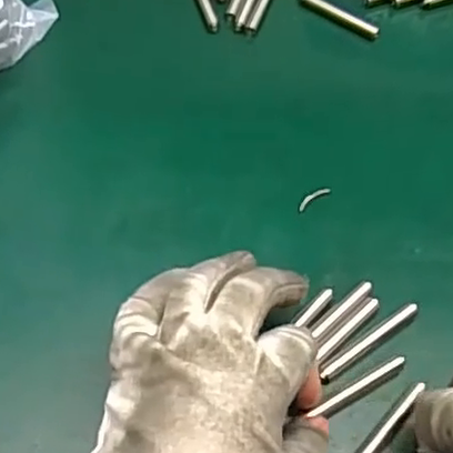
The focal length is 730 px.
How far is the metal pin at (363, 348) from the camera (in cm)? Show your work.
Edge pixels: (321, 378), (417, 306)
Physical span ~ 5.5 cm
Span in pixels = sqrt((417 - 321)**2 + (378 - 306)**2) = 120 px
Distance = focal length * physical span / span in pixels = 730 * 5.5 / 120 = 33.5 cm
